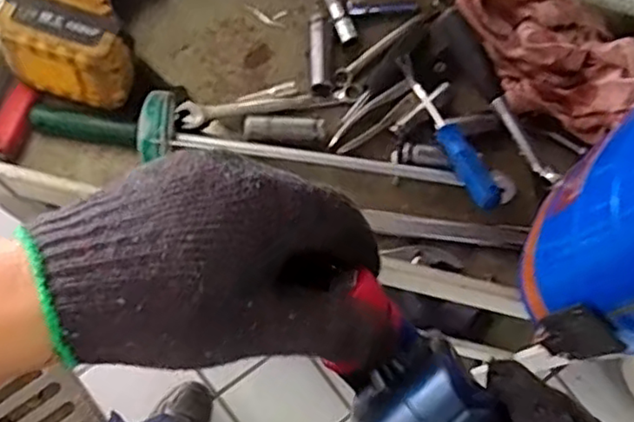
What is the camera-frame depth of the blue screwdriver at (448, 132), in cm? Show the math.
Edge pixels: (400, 60), (495, 208)
Actual size across the line of sight: about 18.4 cm
Size in the image = sqrt((495 - 400)^2 + (208 - 60)^2) = 176 px
Focal length: about 640 px
Distance from the camera = focal length * actual size / size in the image = 640 * 18.4 / 176 = 66.9 cm
